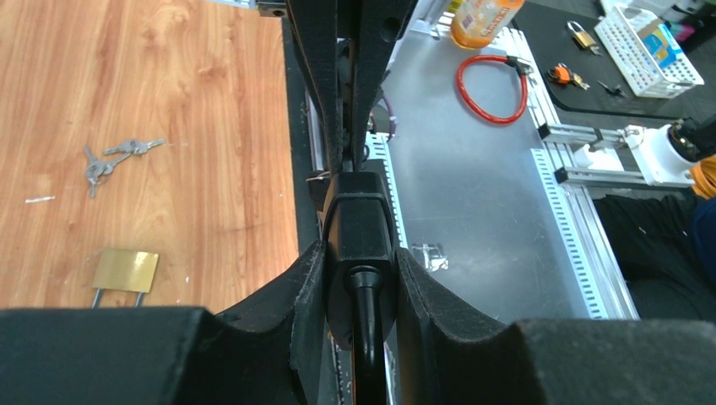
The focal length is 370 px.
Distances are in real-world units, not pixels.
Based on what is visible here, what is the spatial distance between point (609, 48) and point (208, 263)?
1280mm

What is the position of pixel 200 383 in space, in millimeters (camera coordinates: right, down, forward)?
(-16, 18, 36)

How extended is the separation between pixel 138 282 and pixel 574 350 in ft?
1.52

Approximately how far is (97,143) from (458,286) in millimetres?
539

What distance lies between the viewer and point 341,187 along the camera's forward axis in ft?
0.44

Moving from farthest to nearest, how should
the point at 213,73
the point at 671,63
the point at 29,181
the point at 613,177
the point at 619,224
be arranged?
the point at 671,63 → the point at 619,224 → the point at 613,177 → the point at 213,73 → the point at 29,181

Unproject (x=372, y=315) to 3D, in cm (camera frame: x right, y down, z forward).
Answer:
(0.2, 3.2, 10.7)

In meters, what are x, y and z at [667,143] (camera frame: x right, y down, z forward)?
(0.672, -0.141, 0.798)

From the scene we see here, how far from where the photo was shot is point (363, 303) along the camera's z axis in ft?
0.35

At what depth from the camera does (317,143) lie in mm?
579

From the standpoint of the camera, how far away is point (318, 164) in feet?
1.86

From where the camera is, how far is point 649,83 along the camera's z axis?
1029 mm

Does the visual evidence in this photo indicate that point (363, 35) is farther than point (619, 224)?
No

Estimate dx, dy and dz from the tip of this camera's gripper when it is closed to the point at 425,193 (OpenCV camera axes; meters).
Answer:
(0.104, -0.040, 0.464)

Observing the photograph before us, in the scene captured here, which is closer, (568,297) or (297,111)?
(297,111)

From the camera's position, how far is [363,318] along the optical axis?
107 millimetres

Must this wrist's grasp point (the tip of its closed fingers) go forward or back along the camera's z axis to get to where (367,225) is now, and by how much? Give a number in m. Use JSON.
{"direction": "back", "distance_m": 0.029}

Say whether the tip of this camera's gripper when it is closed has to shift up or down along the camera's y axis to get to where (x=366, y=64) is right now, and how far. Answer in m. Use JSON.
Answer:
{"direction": "up", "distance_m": 0.077}

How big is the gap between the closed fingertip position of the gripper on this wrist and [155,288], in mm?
371

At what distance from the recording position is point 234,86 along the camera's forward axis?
0.57m

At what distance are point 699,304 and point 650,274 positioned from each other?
0.10m

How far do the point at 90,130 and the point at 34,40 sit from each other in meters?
0.16

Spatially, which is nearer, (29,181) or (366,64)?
(366,64)

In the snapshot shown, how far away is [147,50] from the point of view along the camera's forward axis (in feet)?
1.77

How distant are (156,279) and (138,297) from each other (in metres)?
0.03

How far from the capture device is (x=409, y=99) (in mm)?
690

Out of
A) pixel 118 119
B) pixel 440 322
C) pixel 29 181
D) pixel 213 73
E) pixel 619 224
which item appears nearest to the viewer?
pixel 440 322
